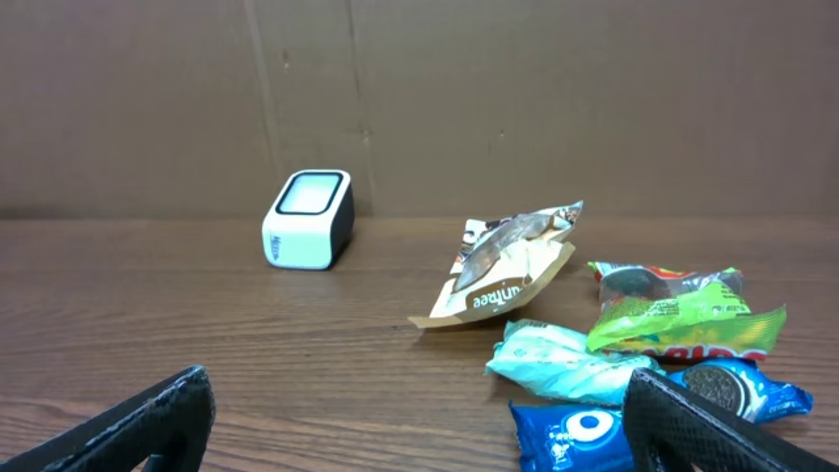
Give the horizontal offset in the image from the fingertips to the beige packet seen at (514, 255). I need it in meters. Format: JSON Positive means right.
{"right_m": 0.091}
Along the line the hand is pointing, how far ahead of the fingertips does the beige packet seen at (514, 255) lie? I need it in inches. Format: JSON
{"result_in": 11.3}
